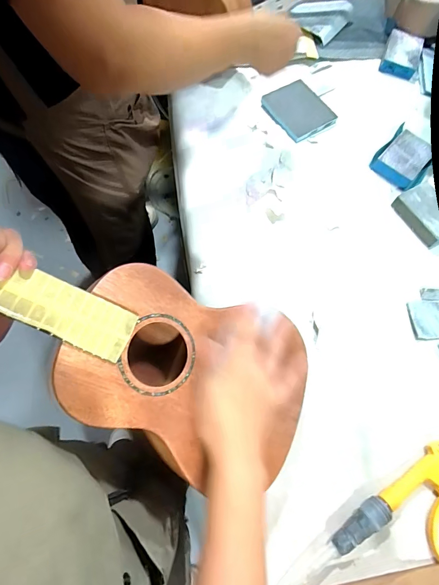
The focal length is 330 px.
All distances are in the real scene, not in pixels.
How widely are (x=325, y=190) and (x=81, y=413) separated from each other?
0.510m

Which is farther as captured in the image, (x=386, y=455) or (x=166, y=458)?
(x=386, y=455)

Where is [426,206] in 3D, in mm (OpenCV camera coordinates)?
(344, -143, 554)

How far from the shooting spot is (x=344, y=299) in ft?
1.649

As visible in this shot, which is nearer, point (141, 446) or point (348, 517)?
point (348, 517)

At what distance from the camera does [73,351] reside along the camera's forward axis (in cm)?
27.6

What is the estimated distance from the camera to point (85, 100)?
1.626 ft

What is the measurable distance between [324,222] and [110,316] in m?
0.400

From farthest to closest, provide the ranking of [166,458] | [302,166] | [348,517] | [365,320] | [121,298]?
[302,166], [365,320], [348,517], [166,458], [121,298]

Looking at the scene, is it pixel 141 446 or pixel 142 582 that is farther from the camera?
pixel 141 446

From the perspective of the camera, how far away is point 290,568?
37.7 cm

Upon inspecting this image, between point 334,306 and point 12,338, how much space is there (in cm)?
90.9

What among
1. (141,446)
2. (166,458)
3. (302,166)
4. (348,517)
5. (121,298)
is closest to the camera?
(121,298)

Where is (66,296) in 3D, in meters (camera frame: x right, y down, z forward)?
(-0.126, 0.003, 0.274)

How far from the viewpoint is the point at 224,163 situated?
591 mm

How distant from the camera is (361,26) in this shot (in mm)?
736

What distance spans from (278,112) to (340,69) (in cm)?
19.3

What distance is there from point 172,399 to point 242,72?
667 millimetres

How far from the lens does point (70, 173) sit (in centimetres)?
59.2

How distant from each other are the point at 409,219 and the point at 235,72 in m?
0.445

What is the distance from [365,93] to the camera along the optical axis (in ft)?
2.231

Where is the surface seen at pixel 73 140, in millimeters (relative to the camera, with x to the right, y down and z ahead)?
(-235, -245, 539)

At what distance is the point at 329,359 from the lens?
472 mm
